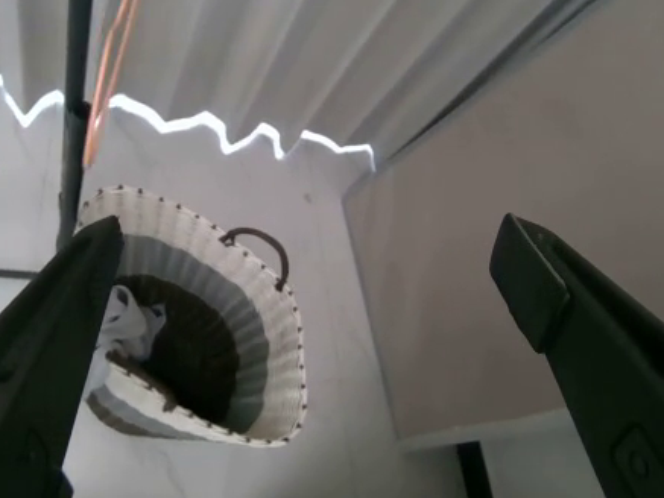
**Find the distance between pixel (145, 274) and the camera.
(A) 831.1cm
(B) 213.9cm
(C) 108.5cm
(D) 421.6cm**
(C)

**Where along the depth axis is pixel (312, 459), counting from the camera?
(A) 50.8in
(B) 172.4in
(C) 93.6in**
(A)

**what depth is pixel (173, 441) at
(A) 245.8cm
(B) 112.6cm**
(B)

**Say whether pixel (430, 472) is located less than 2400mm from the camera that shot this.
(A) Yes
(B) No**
(A)

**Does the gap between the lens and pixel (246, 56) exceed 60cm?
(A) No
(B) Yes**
(B)

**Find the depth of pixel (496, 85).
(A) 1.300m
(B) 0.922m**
(A)

